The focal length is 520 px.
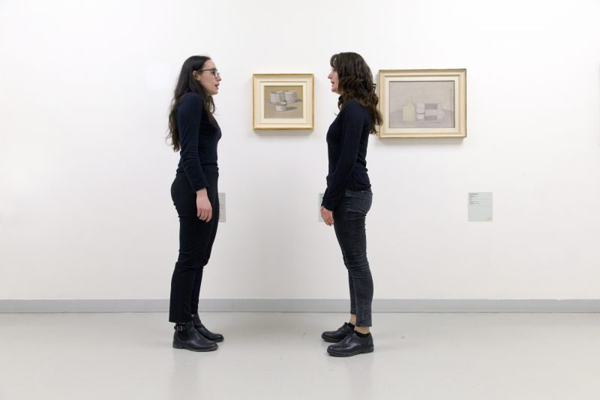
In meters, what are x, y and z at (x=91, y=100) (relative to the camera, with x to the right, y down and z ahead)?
(-1.29, -0.61, 3.18)

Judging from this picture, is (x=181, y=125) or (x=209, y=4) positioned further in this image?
(x=209, y=4)

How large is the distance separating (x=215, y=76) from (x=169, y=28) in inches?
33.3

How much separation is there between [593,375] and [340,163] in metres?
1.38

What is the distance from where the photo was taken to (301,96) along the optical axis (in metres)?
3.12

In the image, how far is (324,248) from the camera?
3.18 metres

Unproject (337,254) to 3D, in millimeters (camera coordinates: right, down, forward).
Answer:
(229, 333, 3178)

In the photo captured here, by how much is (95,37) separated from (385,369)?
2.55 metres

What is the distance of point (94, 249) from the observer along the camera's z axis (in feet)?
10.6

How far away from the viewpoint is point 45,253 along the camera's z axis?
322 cm

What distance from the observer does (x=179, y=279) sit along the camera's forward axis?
2.44 meters

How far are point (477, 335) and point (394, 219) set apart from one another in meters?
0.84

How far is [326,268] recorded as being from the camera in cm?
318

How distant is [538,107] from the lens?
10.3 ft

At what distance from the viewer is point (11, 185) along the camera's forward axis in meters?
3.21

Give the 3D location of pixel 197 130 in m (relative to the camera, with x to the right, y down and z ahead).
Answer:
(-0.47, -0.32, 2.38)

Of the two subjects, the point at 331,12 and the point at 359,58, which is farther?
the point at 331,12

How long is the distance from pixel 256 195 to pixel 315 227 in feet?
1.37

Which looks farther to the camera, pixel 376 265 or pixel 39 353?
pixel 376 265

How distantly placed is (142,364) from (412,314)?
161 cm

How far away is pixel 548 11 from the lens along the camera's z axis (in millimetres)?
3104
